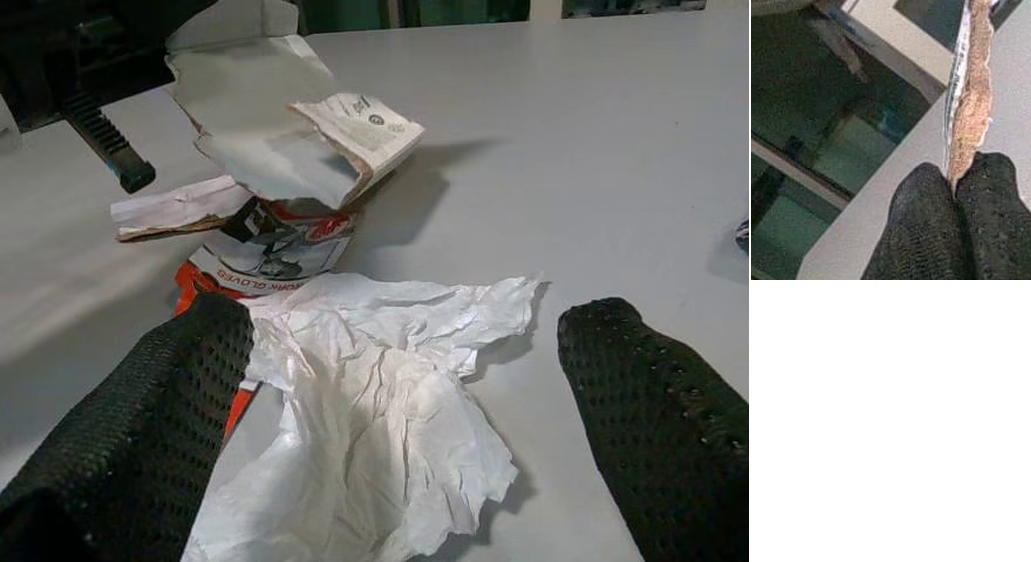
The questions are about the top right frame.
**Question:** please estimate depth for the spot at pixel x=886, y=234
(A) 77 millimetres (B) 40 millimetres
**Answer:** A

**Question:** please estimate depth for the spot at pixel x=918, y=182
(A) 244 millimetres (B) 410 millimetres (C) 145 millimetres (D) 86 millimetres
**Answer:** D

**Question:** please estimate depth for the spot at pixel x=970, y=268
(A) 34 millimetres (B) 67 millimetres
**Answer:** B

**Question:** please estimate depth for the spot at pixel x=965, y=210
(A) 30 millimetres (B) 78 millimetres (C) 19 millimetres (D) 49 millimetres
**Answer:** B

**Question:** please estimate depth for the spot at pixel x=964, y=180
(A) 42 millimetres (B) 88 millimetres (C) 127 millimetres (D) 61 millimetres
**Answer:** B

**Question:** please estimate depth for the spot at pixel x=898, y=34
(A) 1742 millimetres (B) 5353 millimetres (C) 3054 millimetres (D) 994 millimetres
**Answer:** D

